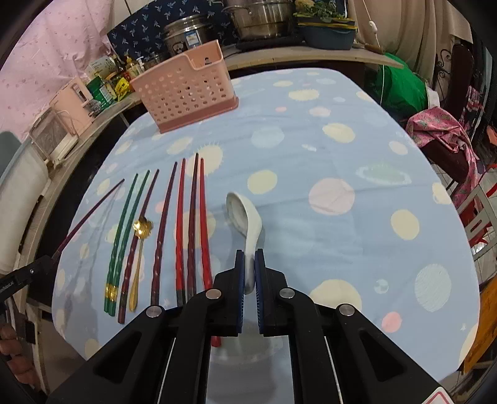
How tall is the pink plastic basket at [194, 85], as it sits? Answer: 5.2 inches.
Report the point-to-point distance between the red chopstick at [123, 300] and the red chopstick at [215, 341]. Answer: 4.9 inches.
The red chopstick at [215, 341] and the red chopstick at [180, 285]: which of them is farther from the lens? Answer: The red chopstick at [180, 285].
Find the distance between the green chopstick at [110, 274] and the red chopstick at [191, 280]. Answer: 5.3 inches.
